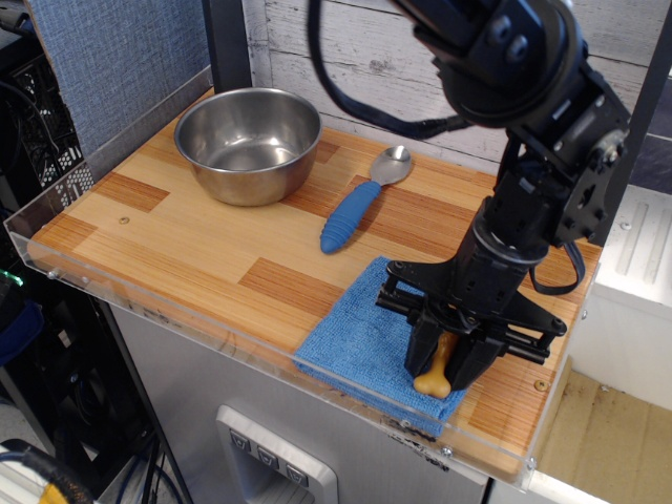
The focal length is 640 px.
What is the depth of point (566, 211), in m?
0.289
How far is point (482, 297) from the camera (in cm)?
34.1
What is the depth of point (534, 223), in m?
0.301
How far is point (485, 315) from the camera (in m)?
0.346
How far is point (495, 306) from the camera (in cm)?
34.2
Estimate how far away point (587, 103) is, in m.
0.248
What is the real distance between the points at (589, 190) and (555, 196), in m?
0.015
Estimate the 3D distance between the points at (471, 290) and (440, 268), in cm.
3.0
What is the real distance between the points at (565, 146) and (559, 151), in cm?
0.3
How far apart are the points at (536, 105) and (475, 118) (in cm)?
2.2
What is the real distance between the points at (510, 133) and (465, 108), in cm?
8.1
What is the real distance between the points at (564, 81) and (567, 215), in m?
0.097
